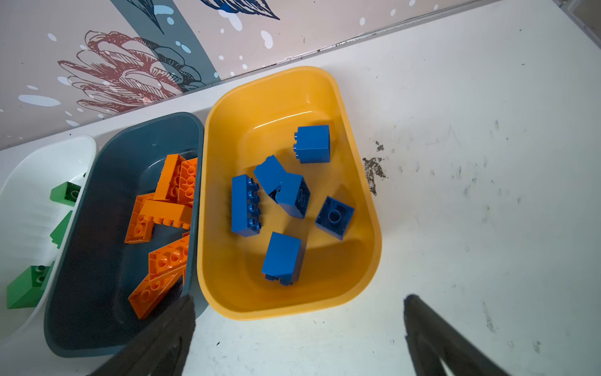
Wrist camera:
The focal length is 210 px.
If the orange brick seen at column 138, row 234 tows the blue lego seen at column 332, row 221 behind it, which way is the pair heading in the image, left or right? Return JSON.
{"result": "left"}
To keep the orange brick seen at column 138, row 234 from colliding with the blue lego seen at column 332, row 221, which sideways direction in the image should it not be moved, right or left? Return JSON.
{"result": "right"}
